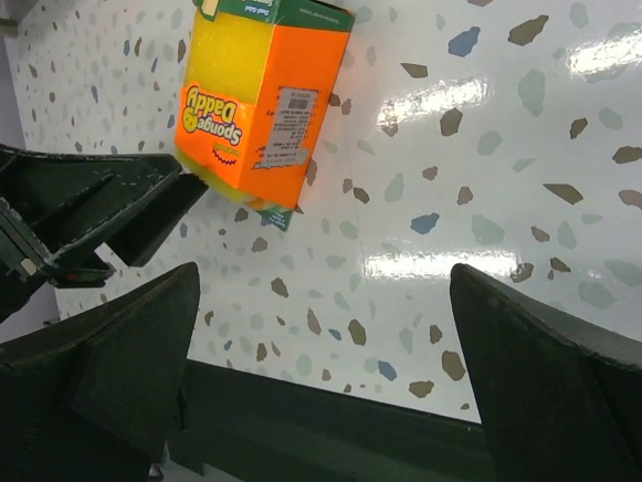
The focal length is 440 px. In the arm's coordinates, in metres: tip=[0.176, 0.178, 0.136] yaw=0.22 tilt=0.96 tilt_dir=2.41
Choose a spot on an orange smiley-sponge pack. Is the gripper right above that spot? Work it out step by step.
Orange smiley-sponge pack: pixel (266, 53)
Where the gripper would land: (469, 230)
Offset right in the picture ≈ -0.085 m
Offset up in the picture ≈ 0.095 m
Picture right, in the arm's axes = (cos(yaw), sin(yaw)) = (cos(0.22), sin(0.22)) = (0.976, 0.218)
Picture up, in the arm's axes = (-sin(yaw), cos(yaw)) = (-0.218, 0.976)
Move = offset right × picture right + offset up × picture up = -0.085 × (0.976, 0.218) + 0.095 × (-0.218, 0.976) = (-0.104, 0.074) m
Target = tip + move = (0.176, 0.178) + (-0.104, 0.074) = (0.072, 0.252) m
Length of the move = √((-0.104)² + 0.074²) = 0.128 m
Lined up (within 0.02 m)? 0.128 ≥ 0.02, so no
